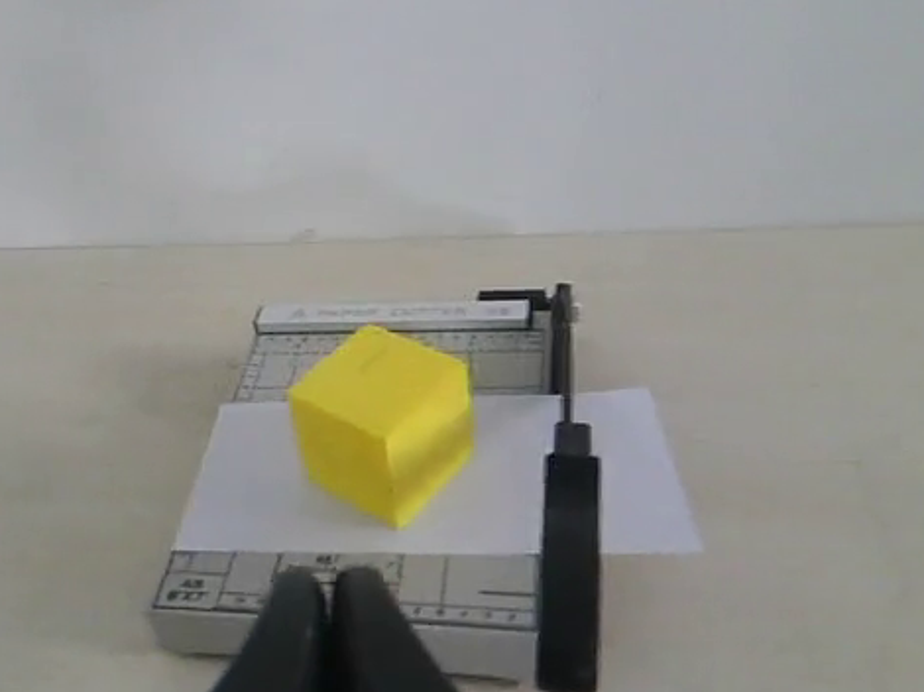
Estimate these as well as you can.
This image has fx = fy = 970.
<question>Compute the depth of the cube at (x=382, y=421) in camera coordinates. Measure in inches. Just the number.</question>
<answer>16.7</answer>
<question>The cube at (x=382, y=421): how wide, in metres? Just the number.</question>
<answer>0.093</answer>
